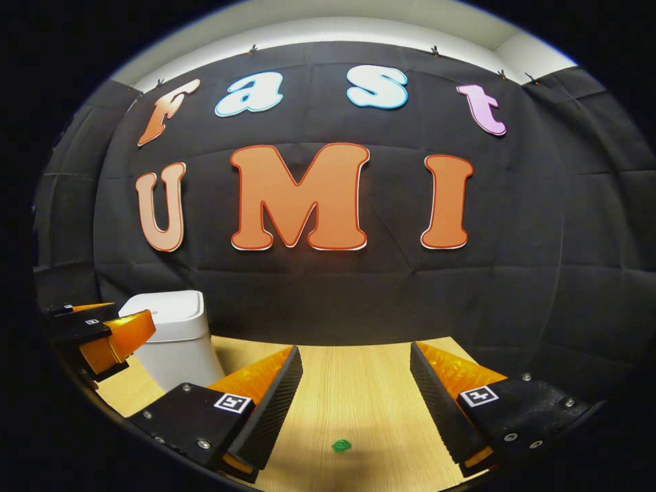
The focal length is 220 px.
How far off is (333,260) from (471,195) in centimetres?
47.3

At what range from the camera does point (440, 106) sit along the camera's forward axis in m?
0.509

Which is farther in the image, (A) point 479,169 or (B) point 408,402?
(A) point 479,169

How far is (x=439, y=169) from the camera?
531mm

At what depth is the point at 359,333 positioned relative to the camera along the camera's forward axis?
0.594m

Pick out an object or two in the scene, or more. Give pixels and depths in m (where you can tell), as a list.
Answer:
- small green crumpled scrap [339,445]
- bin [171,334]: 0.272 m

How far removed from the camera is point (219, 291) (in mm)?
583

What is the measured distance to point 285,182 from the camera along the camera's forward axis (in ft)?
1.749

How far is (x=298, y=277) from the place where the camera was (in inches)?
22.48

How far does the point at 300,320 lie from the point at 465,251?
54.3 centimetres

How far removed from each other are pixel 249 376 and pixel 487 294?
0.766 metres

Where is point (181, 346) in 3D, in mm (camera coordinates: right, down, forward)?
(-263, 193, 281)

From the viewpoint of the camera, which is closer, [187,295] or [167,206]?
[187,295]

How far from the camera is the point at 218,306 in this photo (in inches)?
23.33

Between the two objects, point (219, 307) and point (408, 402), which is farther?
point (219, 307)

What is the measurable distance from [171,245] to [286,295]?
1.317 ft

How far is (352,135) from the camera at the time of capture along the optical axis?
1.720 feet

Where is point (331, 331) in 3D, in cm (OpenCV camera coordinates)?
(0.5, 28.4, 59.5)
